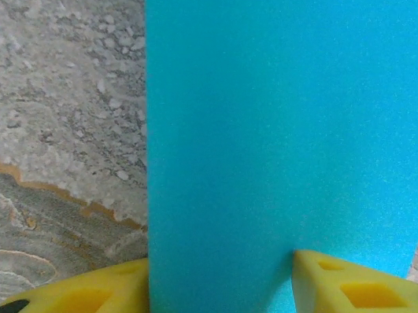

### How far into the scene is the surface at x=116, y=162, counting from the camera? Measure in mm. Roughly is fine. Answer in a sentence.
That's 77 mm.

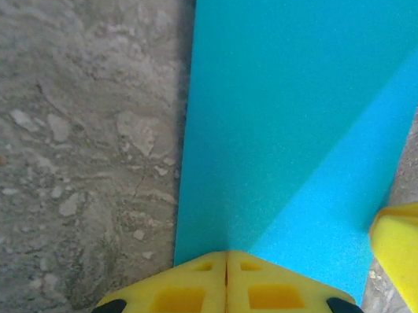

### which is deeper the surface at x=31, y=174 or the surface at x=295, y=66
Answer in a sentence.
That would be the surface at x=295, y=66.

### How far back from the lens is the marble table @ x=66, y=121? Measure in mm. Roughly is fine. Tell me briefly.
Approximately 61 mm.

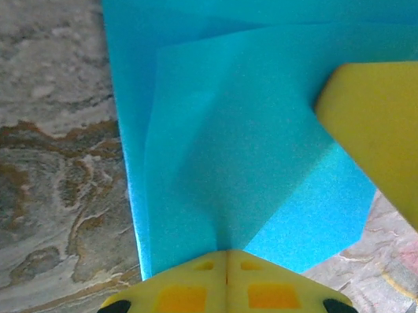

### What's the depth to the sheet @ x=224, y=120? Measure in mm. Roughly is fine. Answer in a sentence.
It's roughly 68 mm from the lens.

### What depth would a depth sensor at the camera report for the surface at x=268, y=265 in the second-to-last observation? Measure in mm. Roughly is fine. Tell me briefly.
Around 78 mm.

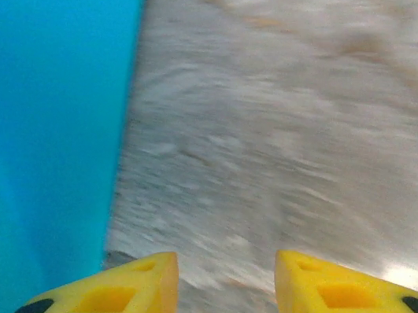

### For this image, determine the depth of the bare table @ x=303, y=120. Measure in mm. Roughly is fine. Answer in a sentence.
The bare table @ x=303, y=120 sits about 90 mm away.

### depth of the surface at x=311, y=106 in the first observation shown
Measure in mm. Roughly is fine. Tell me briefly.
72 mm, roughly.

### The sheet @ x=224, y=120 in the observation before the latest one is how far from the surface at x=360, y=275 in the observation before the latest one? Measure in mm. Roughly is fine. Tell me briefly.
approx 159 mm

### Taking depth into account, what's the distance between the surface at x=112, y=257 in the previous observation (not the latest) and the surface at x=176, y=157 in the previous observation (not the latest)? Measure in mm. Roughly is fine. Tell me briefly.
Approximately 29 mm.

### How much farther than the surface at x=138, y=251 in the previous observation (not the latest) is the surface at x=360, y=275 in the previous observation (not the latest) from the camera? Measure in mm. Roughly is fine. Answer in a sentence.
That's about 101 mm.

